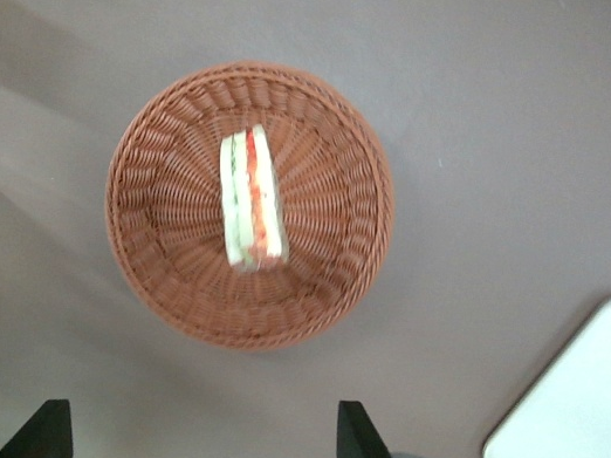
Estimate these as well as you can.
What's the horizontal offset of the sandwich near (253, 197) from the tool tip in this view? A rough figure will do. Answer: That's 1 in right.
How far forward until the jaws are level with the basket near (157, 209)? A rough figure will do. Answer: Close to 14 in.
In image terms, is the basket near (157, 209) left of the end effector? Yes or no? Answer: yes
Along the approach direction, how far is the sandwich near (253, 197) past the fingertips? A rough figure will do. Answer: 10 in from the fingertips.
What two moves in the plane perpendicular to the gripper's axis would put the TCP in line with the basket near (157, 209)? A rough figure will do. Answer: You'd move 3 in left and 2 in up.
